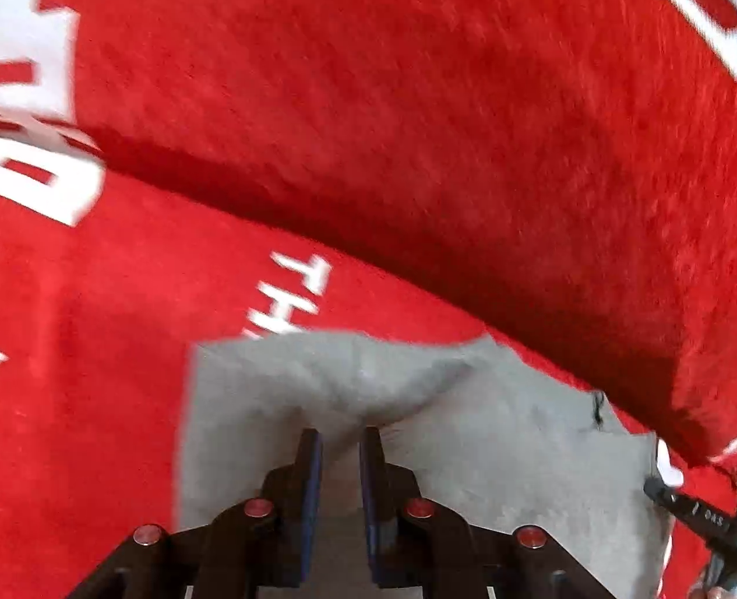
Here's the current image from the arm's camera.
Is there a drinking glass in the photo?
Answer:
No, there is no drinking glass in view.
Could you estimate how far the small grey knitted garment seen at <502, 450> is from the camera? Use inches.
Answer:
about 7.8 inches
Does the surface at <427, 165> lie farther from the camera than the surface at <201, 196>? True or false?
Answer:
false
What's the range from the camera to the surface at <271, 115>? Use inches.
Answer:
about 5.8 inches
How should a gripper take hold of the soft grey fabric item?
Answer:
Gently pinch a fold or edge.
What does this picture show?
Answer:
A piece of grey fabric lies on red cloth printed with white letters, with black gripper jaws reaching in from the bottom edge and another dark tool at the right.
